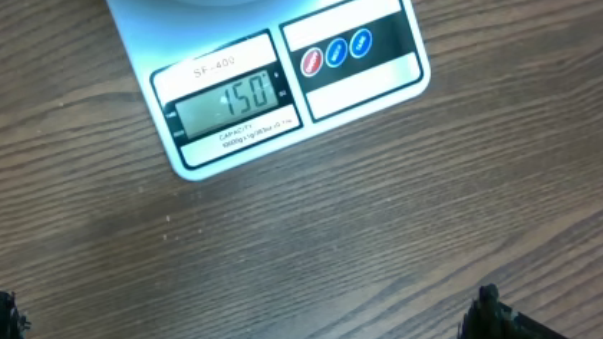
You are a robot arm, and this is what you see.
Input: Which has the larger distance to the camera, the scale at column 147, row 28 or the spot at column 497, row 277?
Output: The spot at column 497, row 277
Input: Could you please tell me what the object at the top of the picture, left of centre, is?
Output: It is a digital kitchen scale.
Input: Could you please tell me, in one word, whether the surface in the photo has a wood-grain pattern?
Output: Yes
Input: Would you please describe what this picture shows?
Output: The picture shows a light-coloured digital scale with a display reading 150 on a dark brown wood-grain surface, with dark gripper tips visible at the bottom corners.
